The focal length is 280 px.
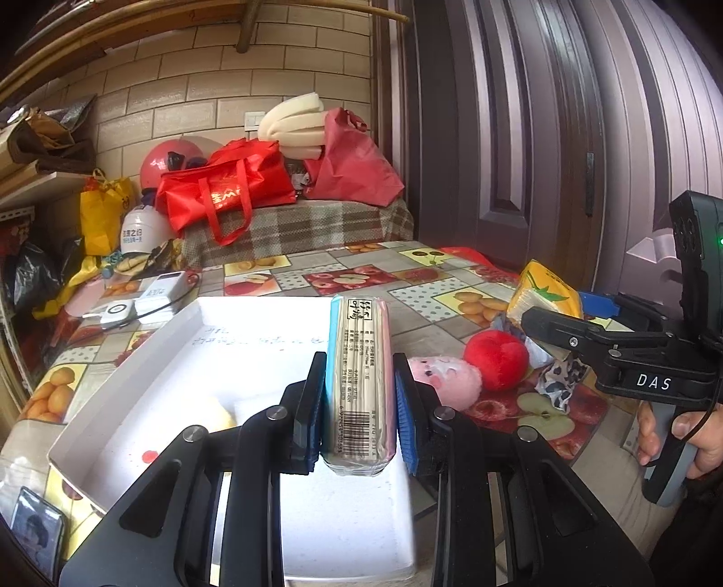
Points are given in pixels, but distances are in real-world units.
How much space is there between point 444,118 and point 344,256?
0.667m

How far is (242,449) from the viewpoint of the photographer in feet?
0.199

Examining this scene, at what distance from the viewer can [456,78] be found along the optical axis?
0.782m

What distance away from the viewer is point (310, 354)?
299 mm

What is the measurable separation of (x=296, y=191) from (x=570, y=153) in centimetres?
86.0

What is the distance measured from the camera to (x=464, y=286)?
0.489 metres

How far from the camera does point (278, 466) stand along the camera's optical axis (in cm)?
6.5

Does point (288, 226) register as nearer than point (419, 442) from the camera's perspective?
No

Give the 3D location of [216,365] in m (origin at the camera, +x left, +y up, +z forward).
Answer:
(0.153, -0.076, 0.268)

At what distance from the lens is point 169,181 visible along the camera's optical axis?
610 mm

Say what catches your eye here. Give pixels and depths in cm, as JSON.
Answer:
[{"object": "fruit-print tablecloth", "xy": [420, 289], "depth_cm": 48.3}, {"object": "white foam tray", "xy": [136, 398], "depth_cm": 19.6}, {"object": "pink plush toy", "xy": [445, 377], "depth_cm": 20.5}, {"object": "slim pink-and-blue tissue pack", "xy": [359, 384], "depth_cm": 9.5}]

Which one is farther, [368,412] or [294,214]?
[294,214]

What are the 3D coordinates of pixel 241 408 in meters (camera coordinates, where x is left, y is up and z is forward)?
(0.101, -0.098, 0.214)

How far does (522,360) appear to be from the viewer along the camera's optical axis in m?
0.220

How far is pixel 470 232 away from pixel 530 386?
0.818m

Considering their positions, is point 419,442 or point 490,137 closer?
point 419,442

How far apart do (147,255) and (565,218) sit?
1.127 metres

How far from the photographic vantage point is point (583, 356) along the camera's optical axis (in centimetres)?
10.8
